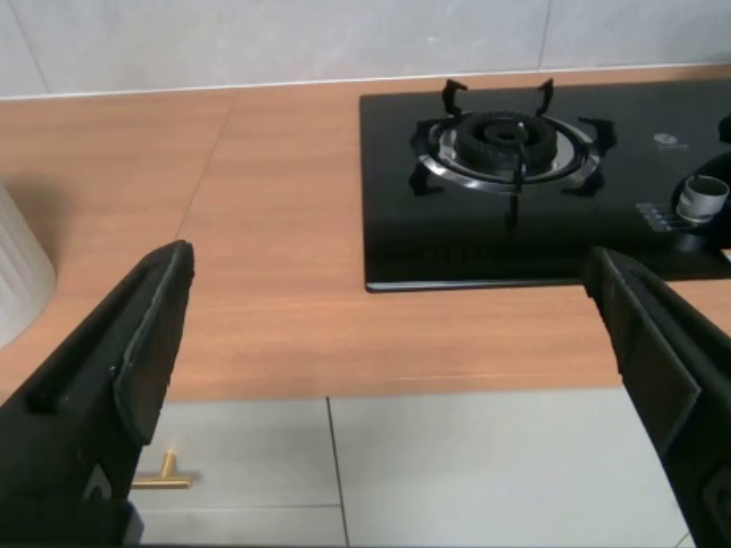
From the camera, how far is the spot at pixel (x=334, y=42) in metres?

0.778 metres.

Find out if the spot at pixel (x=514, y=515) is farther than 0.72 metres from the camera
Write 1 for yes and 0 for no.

0

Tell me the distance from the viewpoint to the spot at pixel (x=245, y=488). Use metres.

0.522 metres.

